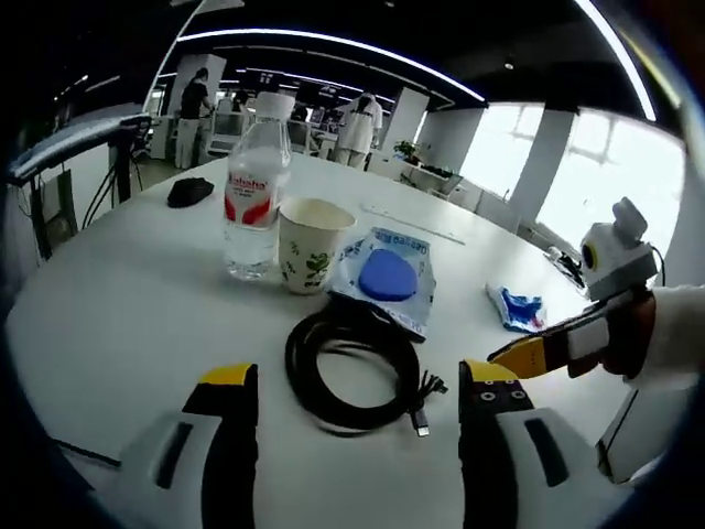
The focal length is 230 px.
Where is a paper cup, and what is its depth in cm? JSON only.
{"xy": [322, 236], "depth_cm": 18.7}
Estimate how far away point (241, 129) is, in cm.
208.9
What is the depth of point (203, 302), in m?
0.173
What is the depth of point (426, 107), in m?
5.240
